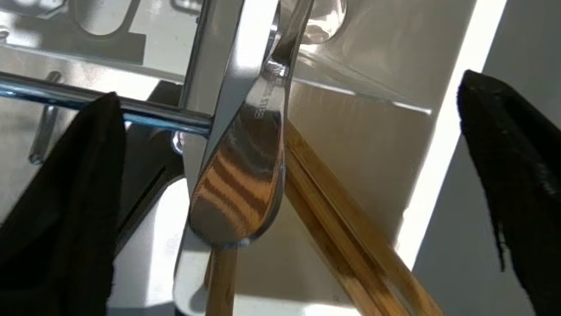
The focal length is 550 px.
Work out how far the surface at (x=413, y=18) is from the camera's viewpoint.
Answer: I'd estimate 182 mm.
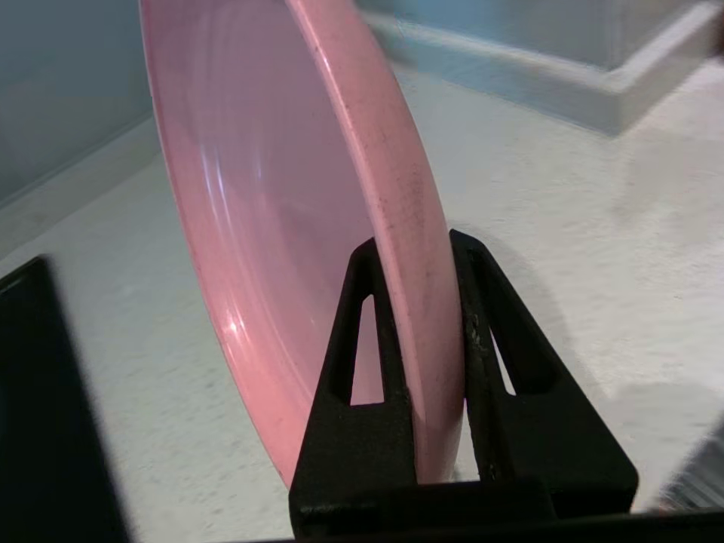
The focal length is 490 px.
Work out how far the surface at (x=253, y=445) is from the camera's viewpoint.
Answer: I'd estimate 310 mm.
